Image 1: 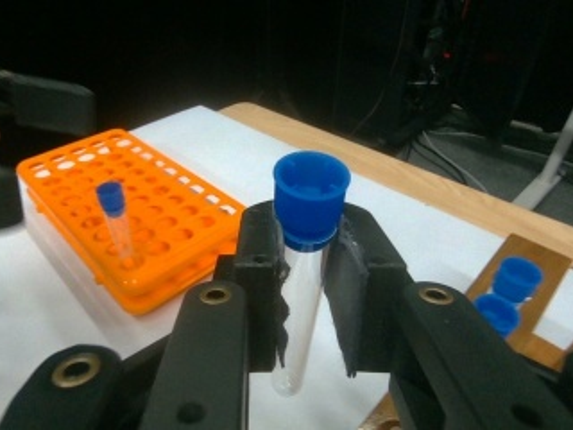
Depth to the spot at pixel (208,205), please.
The camera is 33.8 centimetres from the spot at pixel (208,205).

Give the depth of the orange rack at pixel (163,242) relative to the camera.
30.0 centimetres.

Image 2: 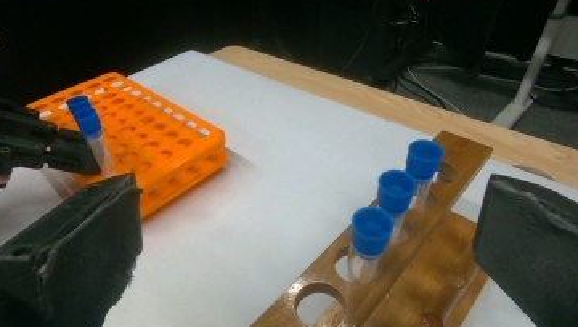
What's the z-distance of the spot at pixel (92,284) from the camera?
6.5 centimetres.

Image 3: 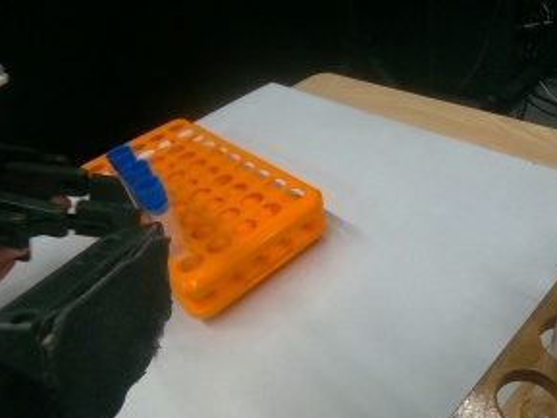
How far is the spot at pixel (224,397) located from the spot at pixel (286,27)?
134.9 centimetres or so.

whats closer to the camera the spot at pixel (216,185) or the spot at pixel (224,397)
The spot at pixel (224,397) is closest.

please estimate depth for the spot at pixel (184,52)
About 113.3 centimetres.

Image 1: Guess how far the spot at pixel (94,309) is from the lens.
It's roughly 30.5 centimetres from the lens.

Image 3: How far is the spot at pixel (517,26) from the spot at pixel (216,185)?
About 155.7 centimetres.

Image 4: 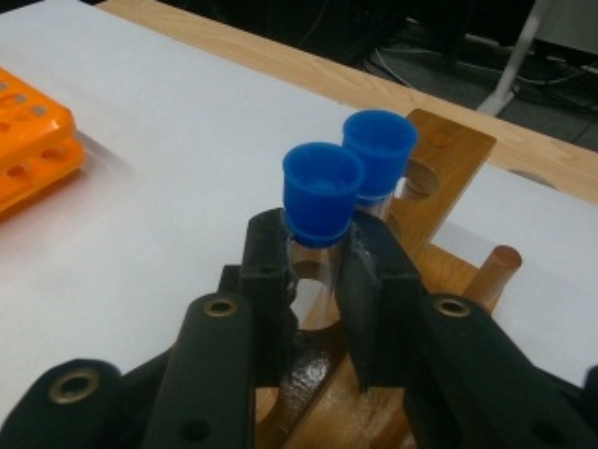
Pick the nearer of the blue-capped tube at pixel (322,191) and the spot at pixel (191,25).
It's the blue-capped tube at pixel (322,191).

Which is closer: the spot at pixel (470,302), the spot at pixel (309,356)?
The spot at pixel (470,302), I think.

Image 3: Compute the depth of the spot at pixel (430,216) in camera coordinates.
I'd estimate 33.2 centimetres.

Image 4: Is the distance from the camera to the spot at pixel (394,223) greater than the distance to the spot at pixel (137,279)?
No.

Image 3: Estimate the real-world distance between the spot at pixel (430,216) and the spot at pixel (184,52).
My estimate is 97.3 centimetres.

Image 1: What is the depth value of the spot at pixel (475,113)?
Close to 178.9 centimetres.

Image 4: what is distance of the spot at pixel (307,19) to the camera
141.2 centimetres from the camera.

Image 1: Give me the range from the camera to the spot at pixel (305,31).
Approximately 149.0 centimetres.

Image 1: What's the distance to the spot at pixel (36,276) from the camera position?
It's 32.9 centimetres away.

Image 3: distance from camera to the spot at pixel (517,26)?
About 143.3 centimetres from the camera.

